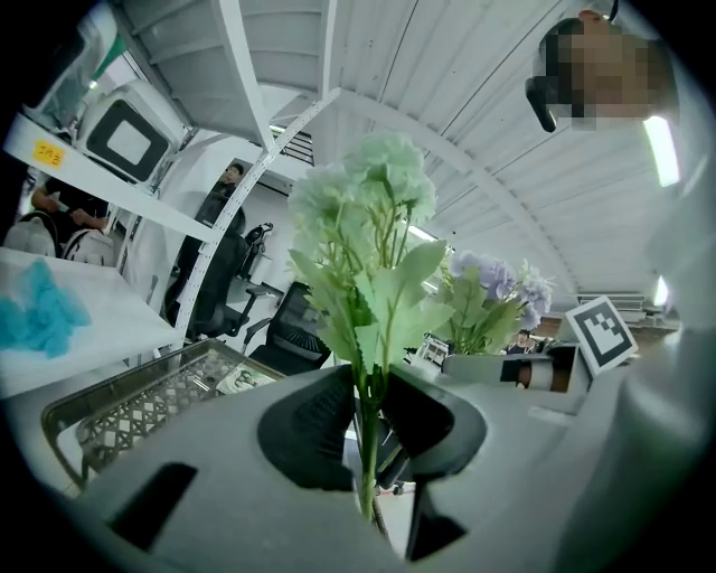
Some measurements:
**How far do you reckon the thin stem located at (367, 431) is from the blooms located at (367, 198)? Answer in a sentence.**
The direct distance between the thin stem located at (367, 431) and the blooms located at (367, 198) works out to 14.8 cm.

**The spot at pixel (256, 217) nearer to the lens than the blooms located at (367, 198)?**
no

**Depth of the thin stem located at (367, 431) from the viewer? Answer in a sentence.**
By my estimate, the thin stem located at (367, 431) is 9.0 cm from the camera.

